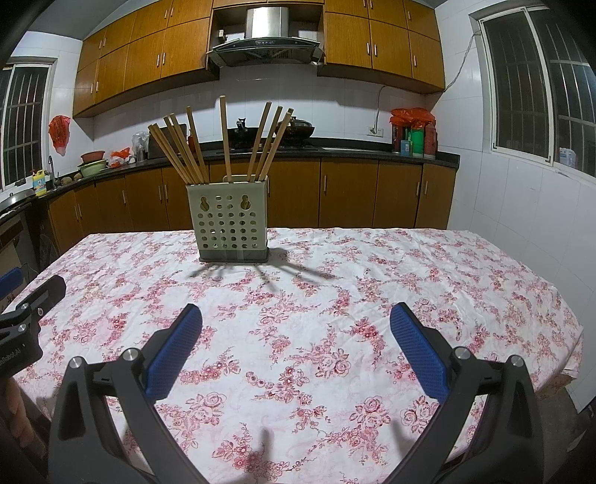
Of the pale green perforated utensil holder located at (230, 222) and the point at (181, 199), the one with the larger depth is the point at (181, 199).
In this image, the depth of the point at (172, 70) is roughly 123 cm.
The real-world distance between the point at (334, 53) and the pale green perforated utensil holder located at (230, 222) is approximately 174 cm.
